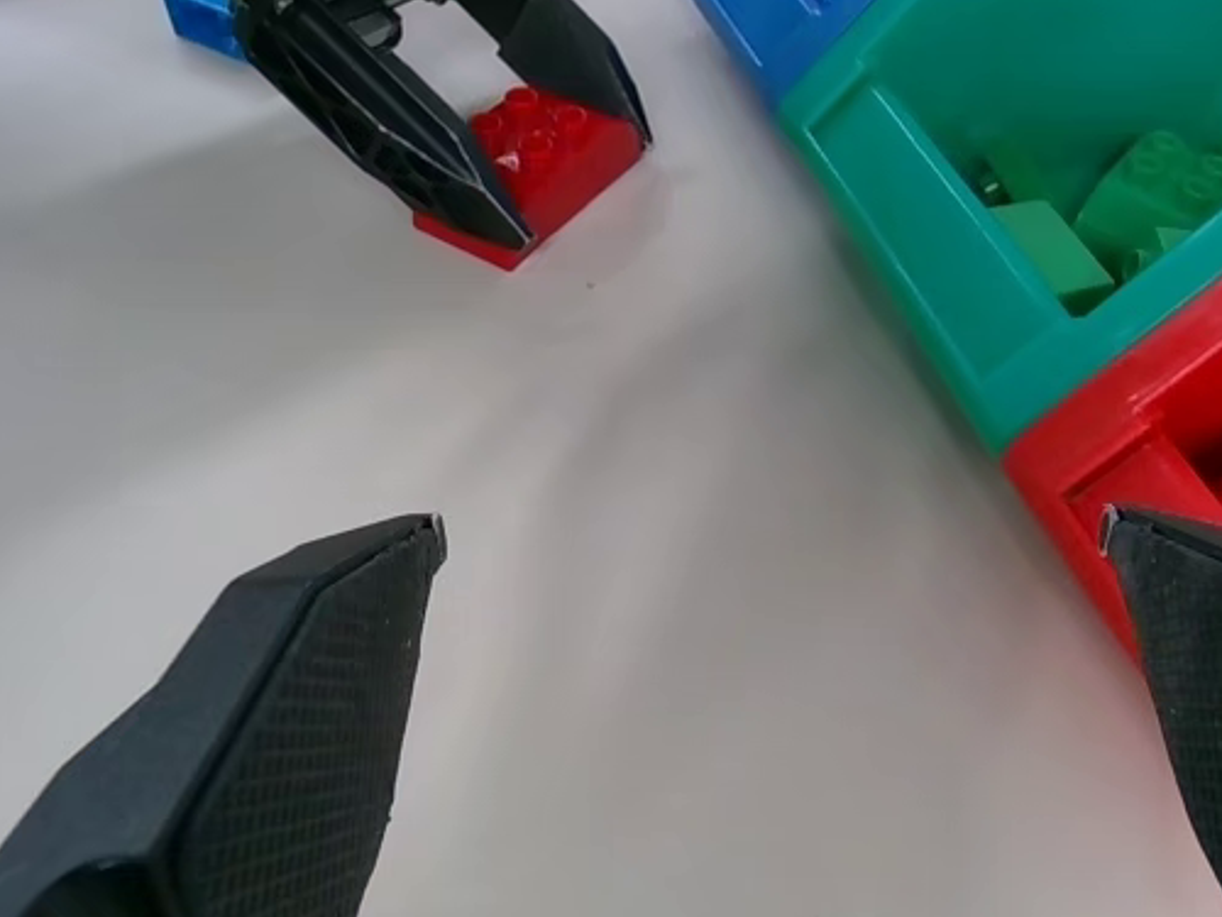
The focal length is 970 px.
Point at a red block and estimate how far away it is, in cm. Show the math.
Position in the image: (558, 155)
Opposite edges: (473, 117), (566, 224)
Span in the image = √((566 - 473)² + (224 - 117)²) = 142 px
Actual span ≈ 3.5 cm
Depth = focal length × actual span / span in the image = 970 × 3.5 / 142 = 23.9 cm
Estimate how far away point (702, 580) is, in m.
0.197
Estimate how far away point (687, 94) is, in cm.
30.0
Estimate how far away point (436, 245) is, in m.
0.243
